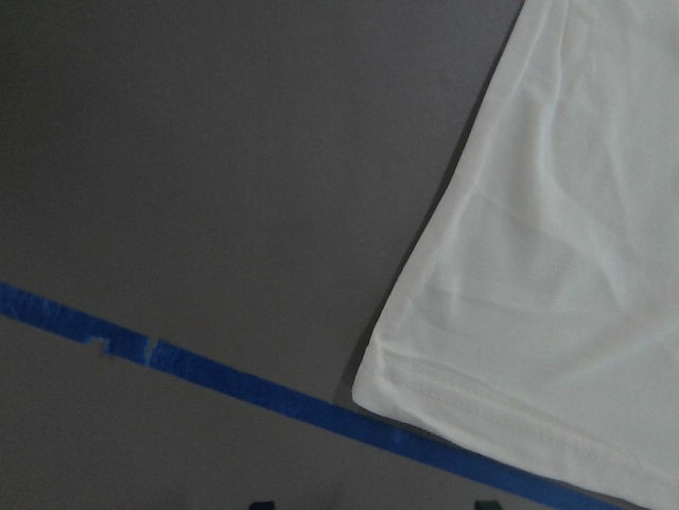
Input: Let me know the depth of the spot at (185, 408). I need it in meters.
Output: Measured from the camera, the spot at (185, 408) is 0.181 meters away.
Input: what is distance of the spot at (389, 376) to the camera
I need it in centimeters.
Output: The spot at (389, 376) appears at a camera distance of 19.3 centimeters.
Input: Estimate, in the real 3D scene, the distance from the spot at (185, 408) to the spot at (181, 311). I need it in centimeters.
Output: The spot at (185, 408) and the spot at (181, 311) are 3.6 centimeters apart.
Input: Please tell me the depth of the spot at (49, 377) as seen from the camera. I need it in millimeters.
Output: The range from the camera to the spot at (49, 377) is 172 millimeters.
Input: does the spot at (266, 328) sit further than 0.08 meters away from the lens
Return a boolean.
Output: True
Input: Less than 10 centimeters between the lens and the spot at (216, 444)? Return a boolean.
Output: False
